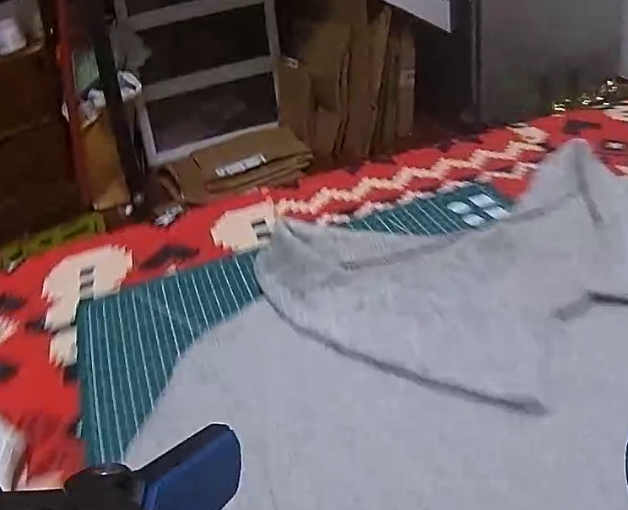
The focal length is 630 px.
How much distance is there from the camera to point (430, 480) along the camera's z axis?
24.1 centimetres

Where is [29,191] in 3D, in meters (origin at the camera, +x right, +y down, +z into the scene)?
(-0.774, -0.174, 1.569)

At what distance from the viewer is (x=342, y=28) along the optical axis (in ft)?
5.356

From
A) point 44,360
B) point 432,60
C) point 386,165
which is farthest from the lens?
point 432,60

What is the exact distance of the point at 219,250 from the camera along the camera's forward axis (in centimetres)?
42.8

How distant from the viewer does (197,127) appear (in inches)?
73.74

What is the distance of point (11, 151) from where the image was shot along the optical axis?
4.957 feet

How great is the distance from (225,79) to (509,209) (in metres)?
1.571

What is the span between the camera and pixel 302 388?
296mm

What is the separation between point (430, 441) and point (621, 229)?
0.204m

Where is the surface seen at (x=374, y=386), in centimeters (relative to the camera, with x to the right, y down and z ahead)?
(2.8, 6.2, 29.2)

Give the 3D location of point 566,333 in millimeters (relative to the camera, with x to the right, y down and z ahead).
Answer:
(127, 40, 298)

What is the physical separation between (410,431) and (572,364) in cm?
8.8

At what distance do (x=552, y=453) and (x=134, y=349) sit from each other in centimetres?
22.9

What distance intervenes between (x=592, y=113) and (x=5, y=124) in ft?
4.708

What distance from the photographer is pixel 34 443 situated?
294 mm

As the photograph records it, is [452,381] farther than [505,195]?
No

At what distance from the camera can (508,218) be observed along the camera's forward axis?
0.374 metres

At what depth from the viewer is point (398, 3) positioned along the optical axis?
5.054 ft

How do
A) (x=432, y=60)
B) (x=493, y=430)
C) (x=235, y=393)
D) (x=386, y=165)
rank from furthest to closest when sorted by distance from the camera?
(x=432, y=60) → (x=386, y=165) → (x=235, y=393) → (x=493, y=430)

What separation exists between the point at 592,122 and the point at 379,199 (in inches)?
9.19

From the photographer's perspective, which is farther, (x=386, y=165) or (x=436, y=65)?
(x=436, y=65)

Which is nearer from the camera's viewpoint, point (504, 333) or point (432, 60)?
point (504, 333)
